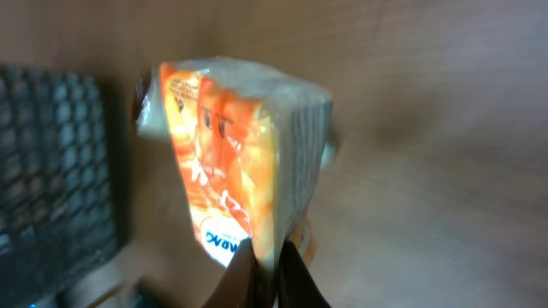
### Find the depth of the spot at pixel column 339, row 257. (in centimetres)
approximately 28cm

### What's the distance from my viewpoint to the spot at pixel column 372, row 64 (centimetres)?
approximately 24cm

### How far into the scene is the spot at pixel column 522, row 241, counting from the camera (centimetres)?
approximately 20cm

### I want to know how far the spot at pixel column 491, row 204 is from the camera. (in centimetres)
approximately 20cm

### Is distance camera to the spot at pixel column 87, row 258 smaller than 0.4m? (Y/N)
N

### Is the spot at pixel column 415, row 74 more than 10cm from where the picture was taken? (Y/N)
Y

